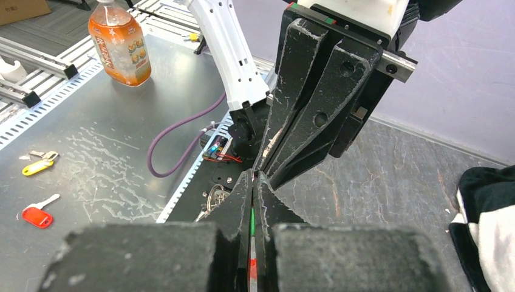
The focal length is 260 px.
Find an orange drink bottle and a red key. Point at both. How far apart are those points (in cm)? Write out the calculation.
Orange drink bottle: at (115, 28), depth ≈ 50.6 cm
Red key: at (34, 215), depth ≈ 42.4 cm
Gap across the image ≈ 35.1 cm
Depth gap = 50.6 − 42.4 = 8.2 cm
Straight-line distance = √(gap across the image² + depth gap²) = √(35.1² + 8.2²) = 36.0 cm
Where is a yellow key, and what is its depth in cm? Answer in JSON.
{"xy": [40, 165], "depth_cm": 47.4}
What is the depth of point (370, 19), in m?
0.136
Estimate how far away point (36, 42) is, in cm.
181.5
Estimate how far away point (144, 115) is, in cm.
57.8
